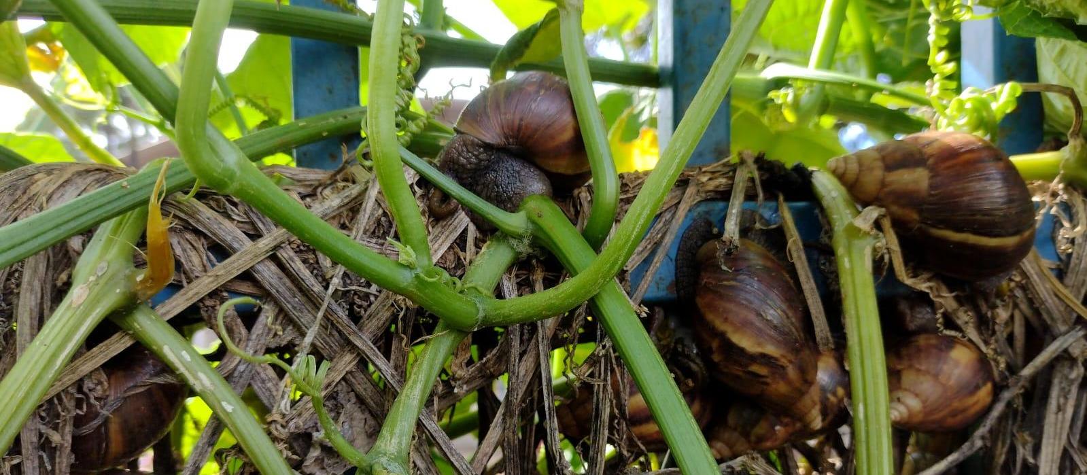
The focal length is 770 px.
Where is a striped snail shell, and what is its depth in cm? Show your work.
Location: (947, 199)
Edge pixels: (836, 157), (1032, 242)
Size in the image = √((1032 - 836)² + (242 - 157)²) = 214 px
True size ≈ 6.2 cm
Depth = focal length × true size / size in the image = 770 × 6.2 / 214 = 22.3 cm
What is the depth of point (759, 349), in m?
0.212
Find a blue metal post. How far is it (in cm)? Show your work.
Location: (1003, 67)
Edge pixels: (975, 7), (1032, 150)
Size in the image = √((1032 - 975)² + (150 - 7)²) = 154 px
True size ≈ 5.8 cm
Depth = focal length × true size / size in the image = 770 × 5.8 / 154 = 29.0 cm
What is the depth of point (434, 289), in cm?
17.4
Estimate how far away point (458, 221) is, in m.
0.209
